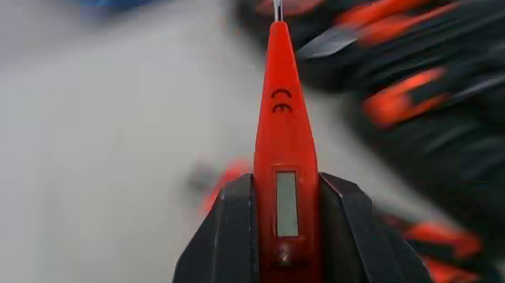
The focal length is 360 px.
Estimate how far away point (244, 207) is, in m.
0.077
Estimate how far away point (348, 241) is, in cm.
6.7
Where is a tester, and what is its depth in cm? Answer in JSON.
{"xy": [284, 176], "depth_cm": 8.7}
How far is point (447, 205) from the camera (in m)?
0.167
